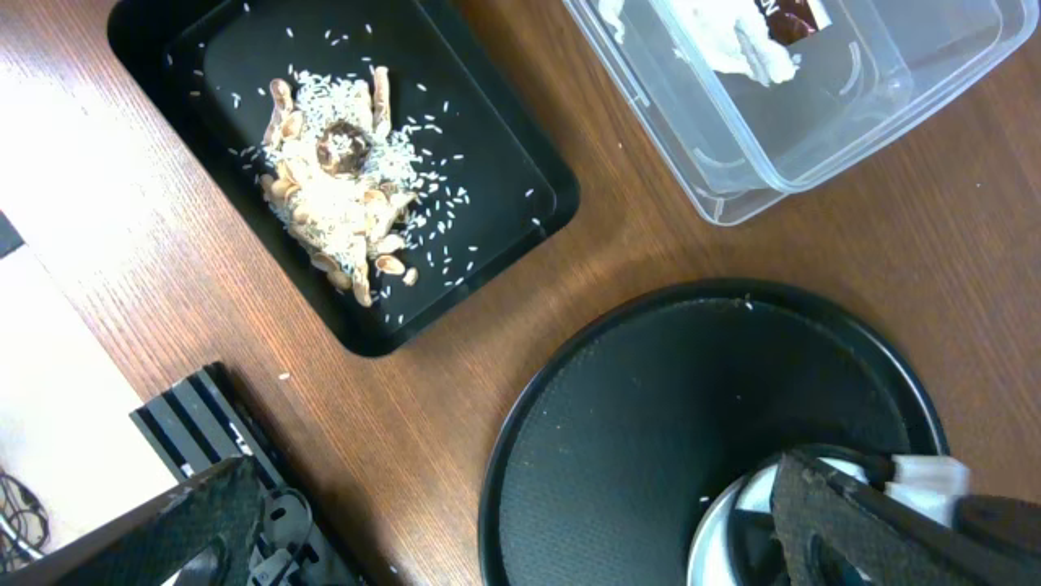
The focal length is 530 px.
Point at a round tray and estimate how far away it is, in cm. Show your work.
Location: (727, 371)
Edges: (478, 531), (876, 333)
Apparent size = √((876 − 478)² + (531 − 333)²) = 445 px
Actual size ≈ 33.1 cm
Distance = focal length × actual size ÷ apparent size = 530 × 33.1 ÷ 445 = 39.4 cm
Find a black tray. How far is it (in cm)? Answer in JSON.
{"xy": [174, 38], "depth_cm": 35.6}
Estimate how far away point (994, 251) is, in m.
0.416
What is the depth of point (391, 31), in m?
0.368
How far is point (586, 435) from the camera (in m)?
0.397
